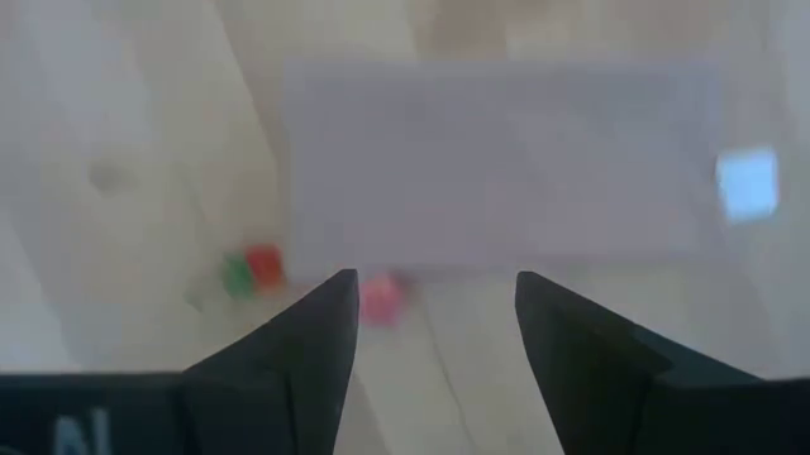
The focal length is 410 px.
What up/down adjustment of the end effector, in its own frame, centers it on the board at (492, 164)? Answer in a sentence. In the tool frame, the up-or-down offset from the tool line to the board at (492, 164) is 0.011 metres up.
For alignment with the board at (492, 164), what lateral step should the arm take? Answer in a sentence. The arm's lateral step to align the jaws with the board at (492, 164) is 0.035 metres to the right.
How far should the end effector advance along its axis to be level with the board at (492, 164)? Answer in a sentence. The fingertips would draw level with the board at (492, 164) after a forward move of 0.117 metres.
